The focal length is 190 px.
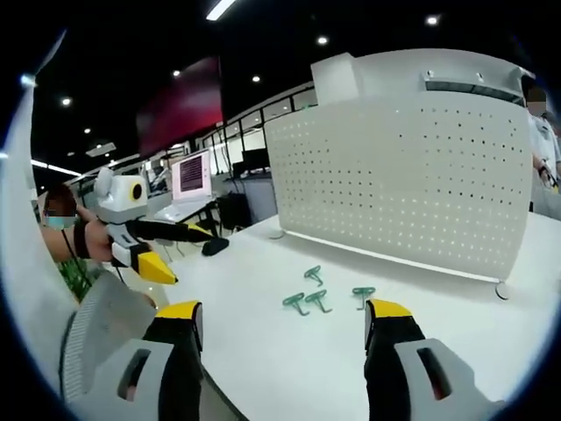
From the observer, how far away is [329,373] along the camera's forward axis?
0.175 metres

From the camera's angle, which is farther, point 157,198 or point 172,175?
point 157,198

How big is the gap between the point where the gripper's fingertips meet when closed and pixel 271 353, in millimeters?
177

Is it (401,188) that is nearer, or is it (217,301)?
(401,188)

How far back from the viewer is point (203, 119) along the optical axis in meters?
0.611

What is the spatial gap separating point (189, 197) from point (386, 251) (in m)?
0.869

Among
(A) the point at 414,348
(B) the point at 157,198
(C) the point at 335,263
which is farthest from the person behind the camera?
(B) the point at 157,198

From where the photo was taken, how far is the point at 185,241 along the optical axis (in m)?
0.246

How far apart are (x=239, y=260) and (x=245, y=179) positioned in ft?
7.300

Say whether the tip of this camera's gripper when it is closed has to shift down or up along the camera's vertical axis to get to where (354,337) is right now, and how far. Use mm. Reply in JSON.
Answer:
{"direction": "down", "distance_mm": 128}

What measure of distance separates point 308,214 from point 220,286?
310mm

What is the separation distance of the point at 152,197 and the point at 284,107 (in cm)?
363.0

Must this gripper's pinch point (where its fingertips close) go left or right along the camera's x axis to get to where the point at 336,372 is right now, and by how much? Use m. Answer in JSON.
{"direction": "right", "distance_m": 0.059}

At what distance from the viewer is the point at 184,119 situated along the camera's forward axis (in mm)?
626

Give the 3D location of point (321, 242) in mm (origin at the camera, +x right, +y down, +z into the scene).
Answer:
(111, 75, 532)

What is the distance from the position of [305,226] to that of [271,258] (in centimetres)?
14.5

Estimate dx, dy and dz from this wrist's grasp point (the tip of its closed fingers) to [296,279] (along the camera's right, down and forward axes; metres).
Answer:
(0.018, 0.082, 0.264)

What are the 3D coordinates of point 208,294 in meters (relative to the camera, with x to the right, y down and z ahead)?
(-0.171, 0.175, 0.370)

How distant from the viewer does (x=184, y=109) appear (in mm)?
608

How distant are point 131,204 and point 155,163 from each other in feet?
19.795

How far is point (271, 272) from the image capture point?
1.412 ft

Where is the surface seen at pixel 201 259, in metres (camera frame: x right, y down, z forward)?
(-0.259, 0.133, 0.533)

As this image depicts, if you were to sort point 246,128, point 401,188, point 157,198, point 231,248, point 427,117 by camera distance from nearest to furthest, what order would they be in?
point 427,117 < point 401,188 < point 231,248 < point 157,198 < point 246,128

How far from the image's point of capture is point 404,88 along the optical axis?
1.687 meters

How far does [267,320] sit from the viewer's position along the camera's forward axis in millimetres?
288

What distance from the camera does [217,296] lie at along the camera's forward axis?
1.191 feet

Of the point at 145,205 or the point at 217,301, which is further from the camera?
the point at 217,301
